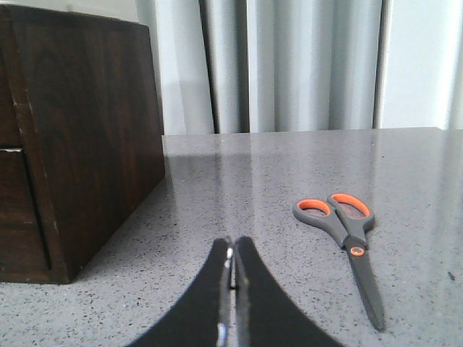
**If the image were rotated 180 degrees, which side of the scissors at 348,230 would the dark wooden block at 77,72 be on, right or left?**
right

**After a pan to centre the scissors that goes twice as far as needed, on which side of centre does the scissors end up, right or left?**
left

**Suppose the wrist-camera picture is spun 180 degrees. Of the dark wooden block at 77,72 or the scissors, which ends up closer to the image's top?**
the scissors

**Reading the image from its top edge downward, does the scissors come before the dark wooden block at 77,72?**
no

